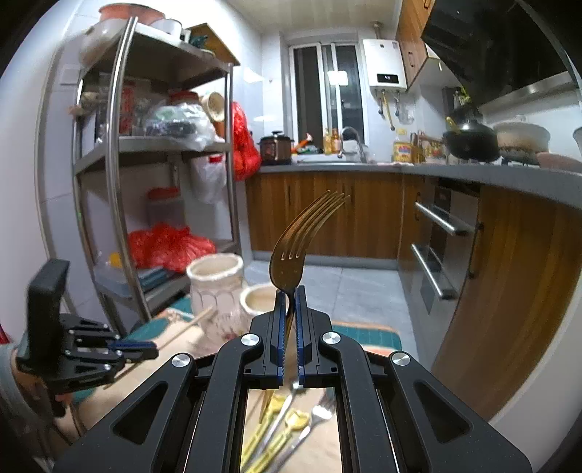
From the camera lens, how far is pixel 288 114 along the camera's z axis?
6.499 ft

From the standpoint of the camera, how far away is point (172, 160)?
93.8 cm

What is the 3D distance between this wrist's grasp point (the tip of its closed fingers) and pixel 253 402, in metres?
0.187

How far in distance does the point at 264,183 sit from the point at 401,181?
1006mm

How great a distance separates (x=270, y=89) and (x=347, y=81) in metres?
0.798

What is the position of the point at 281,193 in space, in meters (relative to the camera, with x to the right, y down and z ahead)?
(-0.075, -0.354, 1.665)

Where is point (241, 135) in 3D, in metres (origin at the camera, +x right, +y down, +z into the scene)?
(-0.339, -0.704, 1.370)

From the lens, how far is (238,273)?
284 millimetres

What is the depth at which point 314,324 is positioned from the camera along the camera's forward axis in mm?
91

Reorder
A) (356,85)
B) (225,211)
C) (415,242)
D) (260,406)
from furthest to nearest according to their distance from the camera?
1. (356,85)
2. (225,211)
3. (415,242)
4. (260,406)

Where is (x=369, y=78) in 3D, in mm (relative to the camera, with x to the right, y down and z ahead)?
(679, -1419, 1505)

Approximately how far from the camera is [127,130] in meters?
0.494

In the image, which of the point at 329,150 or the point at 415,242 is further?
the point at 329,150

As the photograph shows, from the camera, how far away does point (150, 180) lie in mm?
848

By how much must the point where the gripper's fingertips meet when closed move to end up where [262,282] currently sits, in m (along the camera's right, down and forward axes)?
(-0.211, 0.261, 1.437)

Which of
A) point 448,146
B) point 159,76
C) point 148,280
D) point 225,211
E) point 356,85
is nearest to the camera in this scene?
point 148,280

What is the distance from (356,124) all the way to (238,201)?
1379 mm

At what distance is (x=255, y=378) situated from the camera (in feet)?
0.215

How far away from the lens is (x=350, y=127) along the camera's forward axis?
192.3 cm

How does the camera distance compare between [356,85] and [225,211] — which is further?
[356,85]

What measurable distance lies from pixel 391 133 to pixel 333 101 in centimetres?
68.4

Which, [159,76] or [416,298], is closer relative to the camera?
[159,76]

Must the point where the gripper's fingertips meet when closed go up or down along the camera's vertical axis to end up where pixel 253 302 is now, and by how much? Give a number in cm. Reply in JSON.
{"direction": "down", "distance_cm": 4.7}

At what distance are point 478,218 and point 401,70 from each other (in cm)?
181.0

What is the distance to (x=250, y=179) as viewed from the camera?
1702 millimetres

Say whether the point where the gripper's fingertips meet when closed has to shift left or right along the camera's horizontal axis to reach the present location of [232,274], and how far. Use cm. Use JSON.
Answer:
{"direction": "left", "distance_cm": 7.6}

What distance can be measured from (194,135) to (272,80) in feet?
5.549
